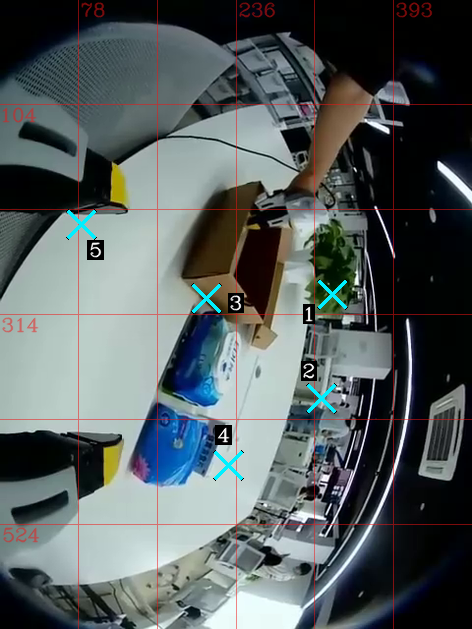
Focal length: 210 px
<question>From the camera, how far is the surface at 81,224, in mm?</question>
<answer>approximately 184mm</answer>
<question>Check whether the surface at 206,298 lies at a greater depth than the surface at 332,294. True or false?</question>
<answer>false</answer>
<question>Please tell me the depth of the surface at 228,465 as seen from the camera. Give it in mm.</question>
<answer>approximately 503mm</answer>
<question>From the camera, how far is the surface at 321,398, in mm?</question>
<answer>approximately 2869mm</answer>
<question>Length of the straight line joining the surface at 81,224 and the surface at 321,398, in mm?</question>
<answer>approximately 3477mm</answer>
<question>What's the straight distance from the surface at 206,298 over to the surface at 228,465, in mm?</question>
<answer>approximately 477mm</answer>
